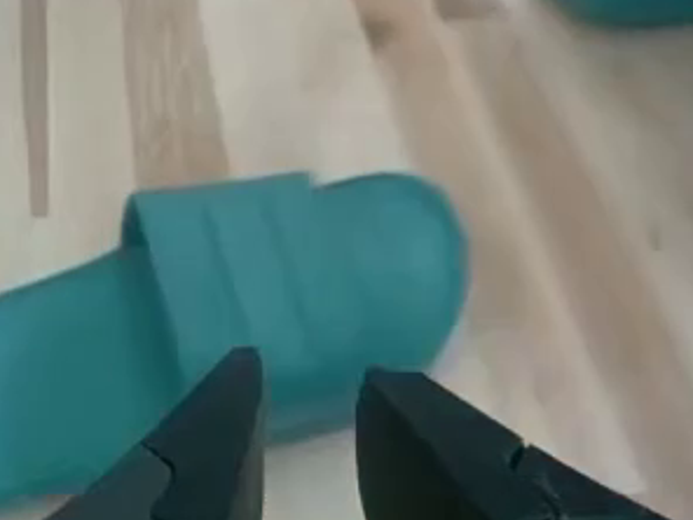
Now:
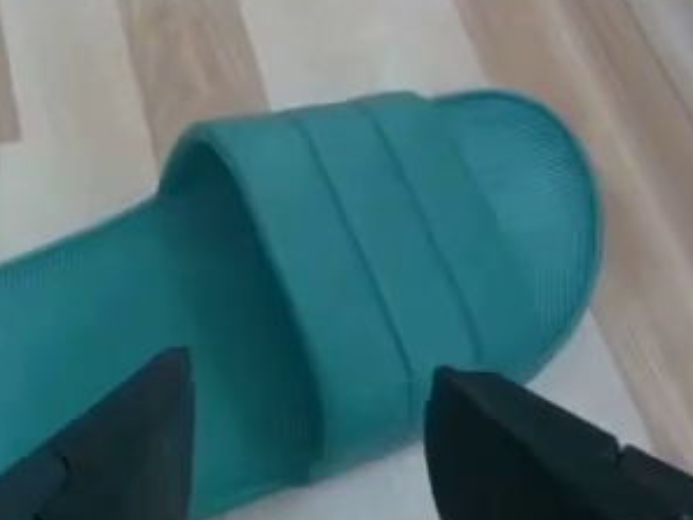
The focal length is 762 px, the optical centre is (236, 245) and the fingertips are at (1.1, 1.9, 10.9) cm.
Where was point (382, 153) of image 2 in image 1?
[261, 216]
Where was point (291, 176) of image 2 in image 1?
[187, 235]
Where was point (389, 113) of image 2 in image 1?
[275, 187]
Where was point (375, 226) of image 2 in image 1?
[244, 267]
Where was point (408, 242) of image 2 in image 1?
[267, 279]
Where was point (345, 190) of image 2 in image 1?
[225, 242]
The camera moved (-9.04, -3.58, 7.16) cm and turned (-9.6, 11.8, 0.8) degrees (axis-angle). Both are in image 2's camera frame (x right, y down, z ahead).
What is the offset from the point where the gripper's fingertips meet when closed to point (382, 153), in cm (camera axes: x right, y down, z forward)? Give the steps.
Match in image 1: (261, 216)
Lens distortion: small
Without the rotation = (261, 216) rotated by (9.6, -11.8, -0.8) degrees = (100, 85)
Parallax in x = 100 − 382 = -282 px
Pixels from centre = 100 − 236 = -136 px
Depth = (focal length × move right − pixels from centre × move ahead) / parallax = (762 × (-9.04) − (-136) × 7.16) / (-282) = (-6888.48 − (-973.76)) / (-282) = -5914.72 / (-282) = 21.0 cm
Right of the camera = (x − centre x) × depth / focal length = (382 − 236) × 21.0 / 762 = 4.0 cm
Down from the camera = (y − centre y) × depth / focal length = (153 − 245) × 21.0 / 762 = -2.5 cm
From the fingertips = (right, down, depth) − fingertips = (4.0, -2.5, 21.0) − (1.1, 1.9, 10.9) = (2.9, -4.4, 10.1) cm
Would closing now pinch that exact spot? no
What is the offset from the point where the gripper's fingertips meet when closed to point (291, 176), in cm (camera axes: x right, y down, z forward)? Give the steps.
Match in image 1: (187, 235)
Lens distortion: small
Without the rotation = (187, 235) rotated by (9.6, -11.8, -0.8) degrees = (21, 105)
Parallax in x = 21 − 291 = -270 px
Pixels from centre = 21 − 236 = -215 px
Depth = (focal length × move right − pixels from centre × move ahead) / parallax = (762 × (-9.04) − (-215) × 7.16) / (-270) = (-6888.48 − (-1539.4)) / (-270) = -5349.08 / (-270) = 19.8 cm
Right of the camera = (x − centre x) × depth / focal length = (291 − 236) × 19.8 / 762 = 1.4 cm
Down from the camera = (y − centre y) × depth / focal length = (176 − 245) × 19.8 / 762 = -1.8 cm
From the fingertips = (right, down, depth) − fingertips = (1.4, -1.8, 19.8) − (1.1, 1.9, 10.9) = (0.3, -3.7, 8.9) cm
Would closing now pinch that exact spot? no
